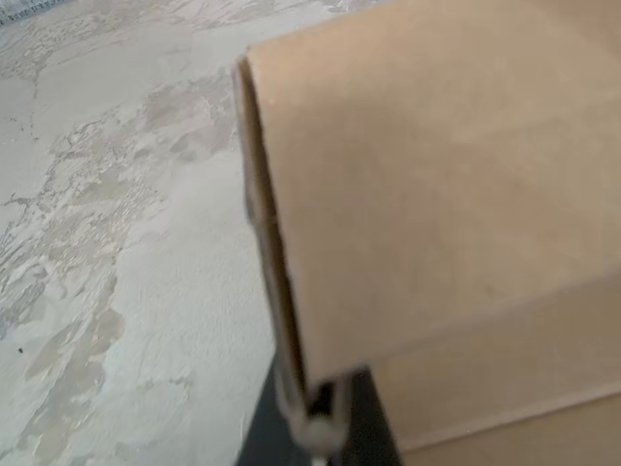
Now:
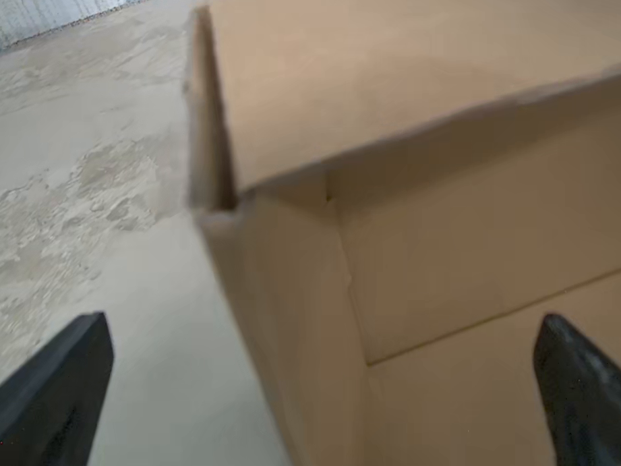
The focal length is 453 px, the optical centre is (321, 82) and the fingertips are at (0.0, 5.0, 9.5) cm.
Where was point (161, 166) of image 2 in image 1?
[214, 105]
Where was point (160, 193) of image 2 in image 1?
[214, 130]
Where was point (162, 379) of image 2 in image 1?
[219, 281]
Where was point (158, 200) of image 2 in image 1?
[213, 136]
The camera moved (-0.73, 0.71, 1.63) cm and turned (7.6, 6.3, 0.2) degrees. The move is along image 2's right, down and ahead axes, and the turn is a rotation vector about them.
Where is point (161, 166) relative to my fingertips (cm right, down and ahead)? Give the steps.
In image 1: (214, 105)
Lens distortion: small
With the camera's turn undone = (214, 105) rotated by (-7.6, -6.3, -0.2) degrees = (158, 168)
Parallax in x = 158 - 161 = -3 px, too small to triangulate
Depth by eye ≈ 27.9 cm
Right of the camera ≈ -9.8 cm
Down from the camera ≈ 4.9 cm
From the fingertips = (right, down, depth) - fingertips = (-9.8, 4.9, 27.9) - (0.0, 5.0, 9.5) = (-9.8, -0.1, 18.4) cm
If I closed now, would that point be between the fingertips? no
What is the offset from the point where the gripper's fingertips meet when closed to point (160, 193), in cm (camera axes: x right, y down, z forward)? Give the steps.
In image 1: (214, 130)
Lens distortion: small
With the camera's turn undone = (214, 130) rotated by (-7.6, -6.3, -0.2) degrees = (157, 195)
Parallax in x = 157 - 160 = -3 px, too small to triangulate
Depth by eye ≈ 26.2 cm
Right of the camera ≈ -9.3 cm
Down from the camera ≈ 6.0 cm
From the fingertips = (right, down, depth) - fingertips = (-9.3, 6.0, 26.2) - (0.0, 5.0, 9.5) = (-9.3, 1.0, 16.7) cm
If I closed now, would that point be between the fingertips? no
